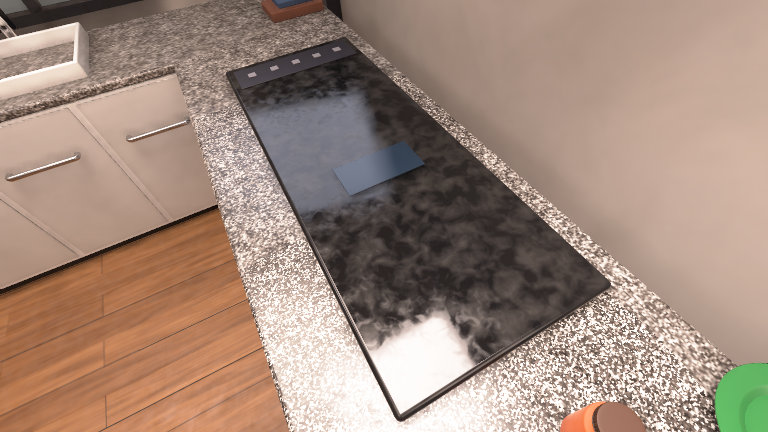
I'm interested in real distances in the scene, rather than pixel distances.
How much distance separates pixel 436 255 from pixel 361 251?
178 mm

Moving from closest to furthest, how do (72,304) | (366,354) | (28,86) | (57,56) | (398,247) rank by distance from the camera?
(366,354) → (398,247) → (28,86) → (57,56) → (72,304)

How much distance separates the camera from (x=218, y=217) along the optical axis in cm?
213.9

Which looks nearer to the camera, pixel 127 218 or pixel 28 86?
pixel 28 86

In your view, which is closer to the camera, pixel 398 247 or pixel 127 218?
pixel 398 247

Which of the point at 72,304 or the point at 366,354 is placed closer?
the point at 366,354

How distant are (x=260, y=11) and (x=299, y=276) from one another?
5.345 ft

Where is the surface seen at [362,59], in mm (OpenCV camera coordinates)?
(-86, -629, 1398)

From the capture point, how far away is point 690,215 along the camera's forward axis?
0.921 meters

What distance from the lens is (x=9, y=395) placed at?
155.5 centimetres

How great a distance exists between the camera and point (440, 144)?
1054 millimetres

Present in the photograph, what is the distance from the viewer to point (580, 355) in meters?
0.686

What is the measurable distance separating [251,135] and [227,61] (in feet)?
1.848

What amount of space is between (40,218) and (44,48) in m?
0.821

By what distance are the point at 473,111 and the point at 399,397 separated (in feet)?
4.231

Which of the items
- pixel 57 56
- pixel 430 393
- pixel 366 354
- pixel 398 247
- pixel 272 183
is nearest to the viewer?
pixel 430 393

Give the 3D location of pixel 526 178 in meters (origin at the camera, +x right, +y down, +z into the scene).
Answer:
(0.589, -0.155, 1.437)

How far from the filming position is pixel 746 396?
0.617 meters

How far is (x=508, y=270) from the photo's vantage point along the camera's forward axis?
2.556 feet

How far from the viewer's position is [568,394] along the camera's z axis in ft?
2.116

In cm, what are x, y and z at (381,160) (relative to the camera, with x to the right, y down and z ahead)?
(-0.7, -16.2, 101.2)

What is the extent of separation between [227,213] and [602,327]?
949mm

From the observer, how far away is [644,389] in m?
0.644
